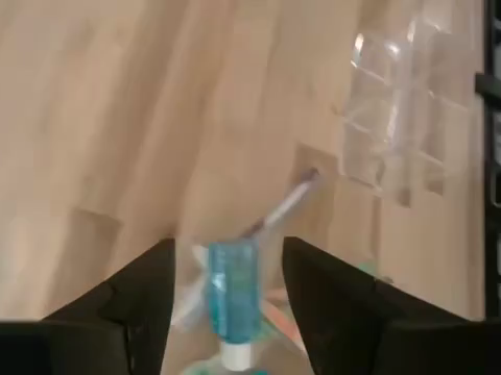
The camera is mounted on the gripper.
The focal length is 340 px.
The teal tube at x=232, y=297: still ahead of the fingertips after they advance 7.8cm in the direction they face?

Yes

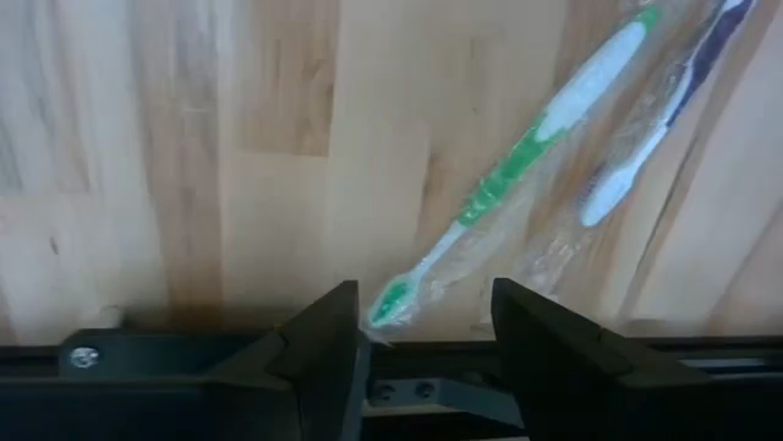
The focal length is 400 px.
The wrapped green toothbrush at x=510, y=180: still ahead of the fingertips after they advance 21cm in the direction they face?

No

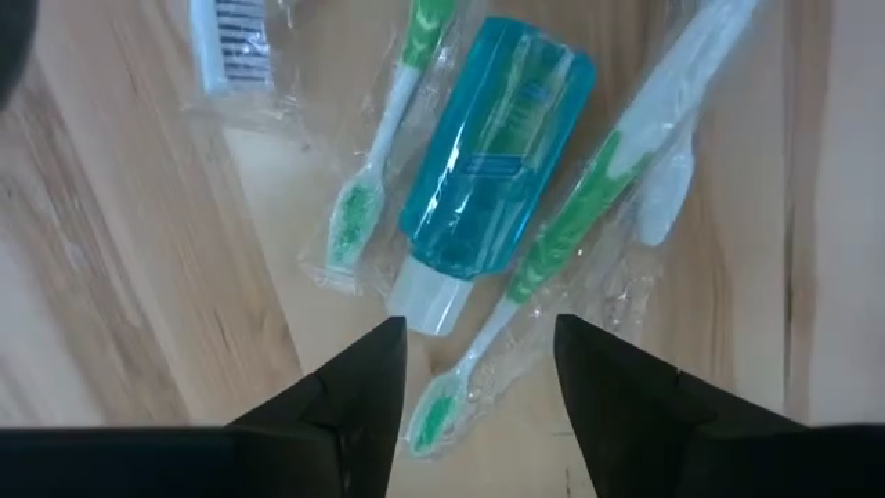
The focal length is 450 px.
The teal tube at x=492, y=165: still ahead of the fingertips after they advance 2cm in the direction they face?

Yes

